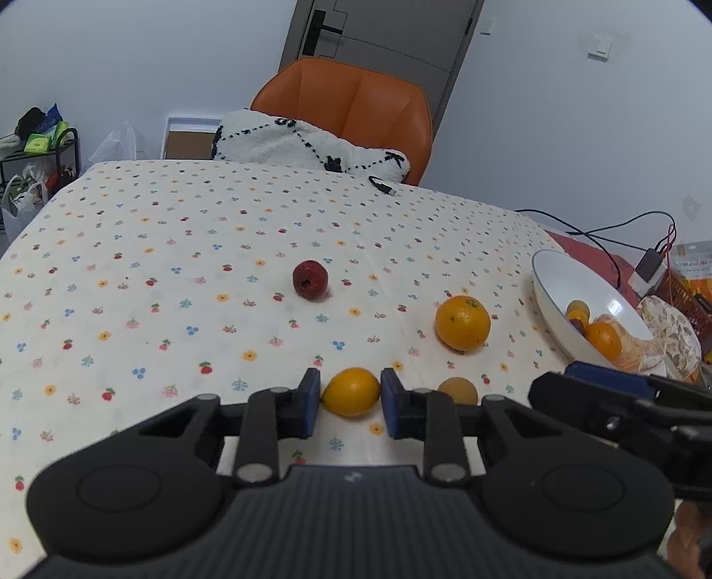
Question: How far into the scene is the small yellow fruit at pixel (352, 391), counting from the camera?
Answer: The depth of the small yellow fruit at pixel (352, 391) is 6.1 in.

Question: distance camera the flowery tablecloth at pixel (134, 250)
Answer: The flowery tablecloth at pixel (134, 250) is at a depth of 8.5 in.

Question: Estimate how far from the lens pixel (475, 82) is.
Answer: The distance from the camera to pixel (475, 82) is 52.0 in.

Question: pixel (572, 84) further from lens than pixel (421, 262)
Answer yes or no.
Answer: yes

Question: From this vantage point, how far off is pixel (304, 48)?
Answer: Measured from the camera, pixel (304, 48) is 47.5 in away.

